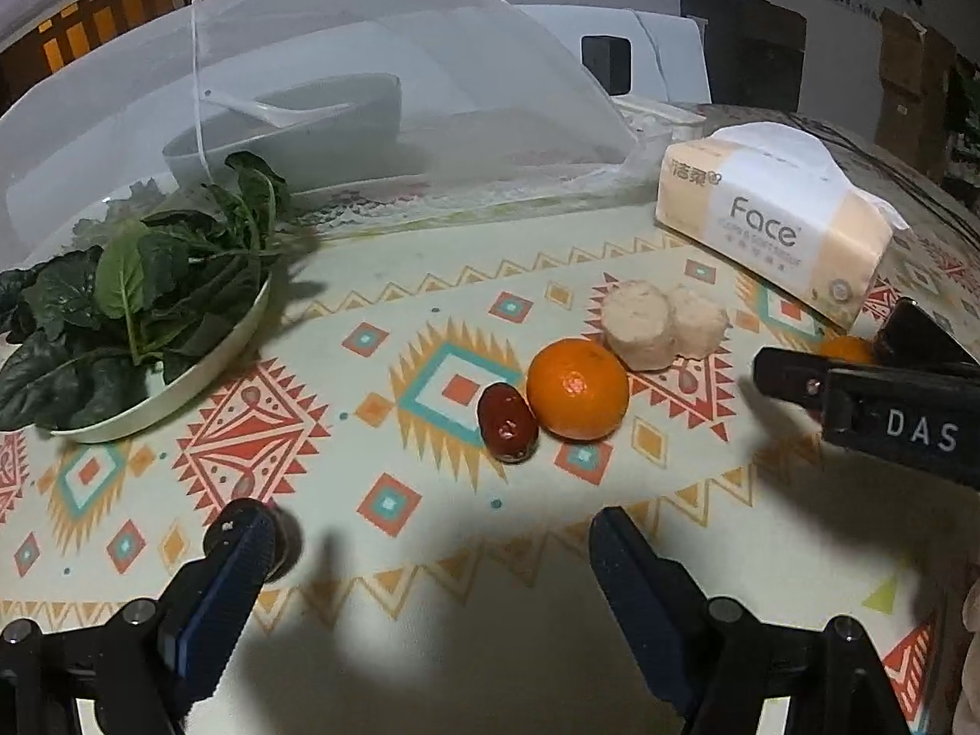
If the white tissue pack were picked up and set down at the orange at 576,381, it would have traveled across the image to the left.
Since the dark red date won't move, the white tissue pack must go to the left in the image to meet it.
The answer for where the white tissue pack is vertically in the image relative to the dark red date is up.
